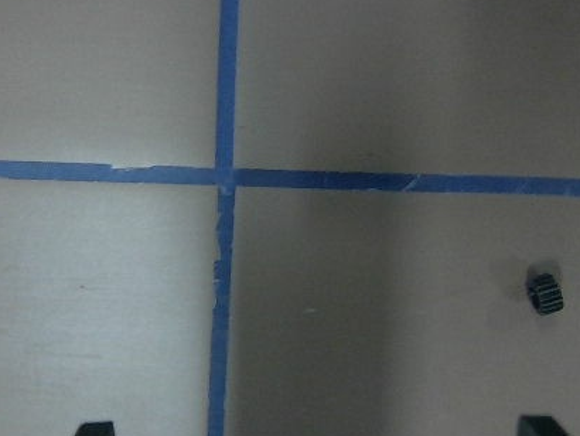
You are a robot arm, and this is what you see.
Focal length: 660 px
The range from the camera to the point at [558, 399] is 42.0 cm.
The real-world distance between the point at [323, 391] and the point at [326, 64] is approximately 19.9 cm.
The distance between the lens and the point at [13, 265] is 39.1 cm.
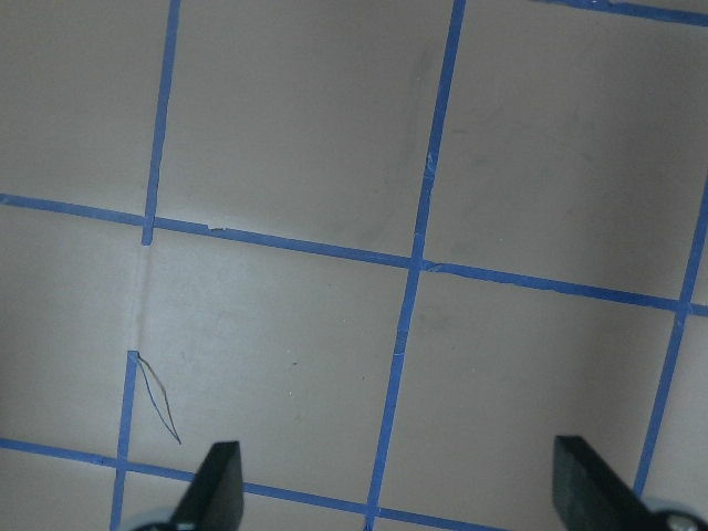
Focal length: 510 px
The range from the camera to the point at [410, 430] is 48.5 cm.
The real-world distance between the point at [157, 287] and the point at [127, 89] is approximately 18.0 cm.
The distance between the lens and the point at [139, 482] is 50.6 cm.
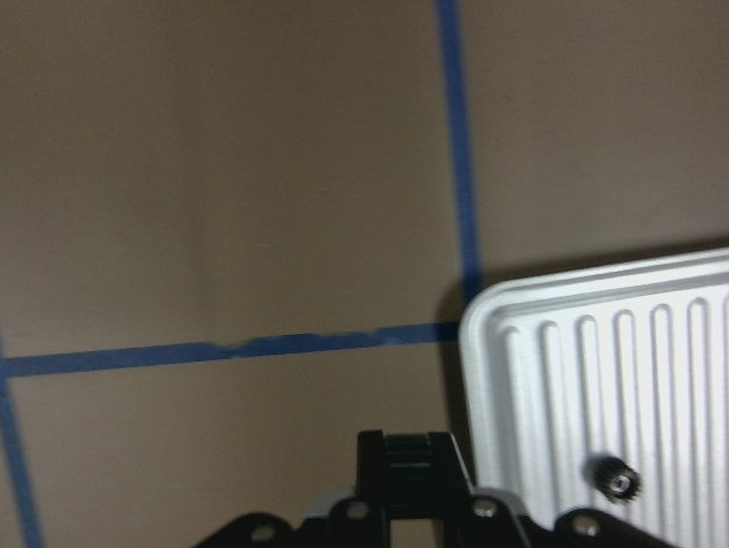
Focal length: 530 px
The range from the camera to the point at [135, 500] is 29.0 cm.
The real-world distance between the point at [414, 128] and the point at [135, 500] is approximately 24.8 cm.
The distance between the lens and the point at [96, 456] is 28.3 cm.
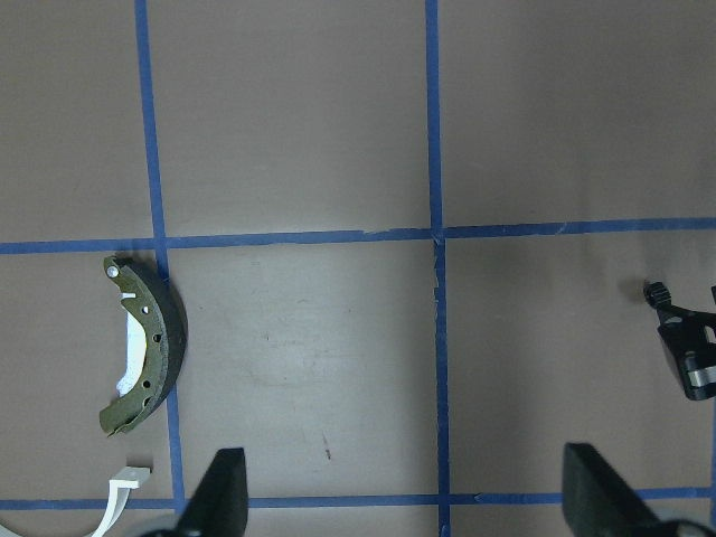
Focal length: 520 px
The range from the camera to the point at [403, 512] is 48.5 cm.
The real-world distance between the point at [231, 50] and the point at [186, 410] is approximately 31.6 cm.
The distance between the lens and the point at [274, 64] is 42.8 cm.
